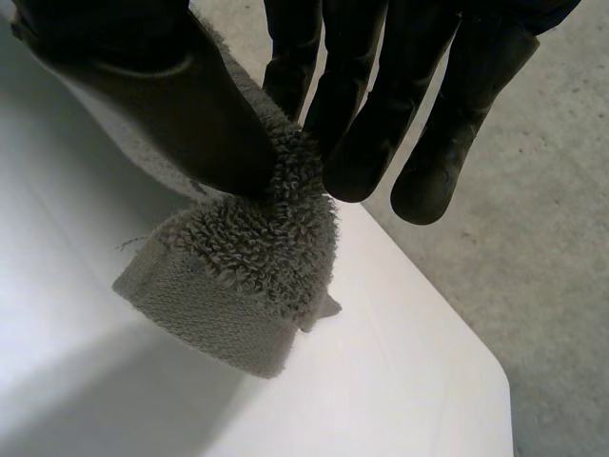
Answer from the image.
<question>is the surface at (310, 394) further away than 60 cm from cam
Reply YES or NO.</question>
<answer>NO</answer>
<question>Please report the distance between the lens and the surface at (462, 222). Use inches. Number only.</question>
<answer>25.9</answer>
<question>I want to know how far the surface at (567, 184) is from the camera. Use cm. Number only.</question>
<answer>57.6</answer>
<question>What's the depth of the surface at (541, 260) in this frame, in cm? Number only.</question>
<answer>61.3</answer>
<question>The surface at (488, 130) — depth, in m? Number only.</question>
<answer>0.610</answer>
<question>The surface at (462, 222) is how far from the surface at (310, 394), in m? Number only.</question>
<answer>0.459</answer>
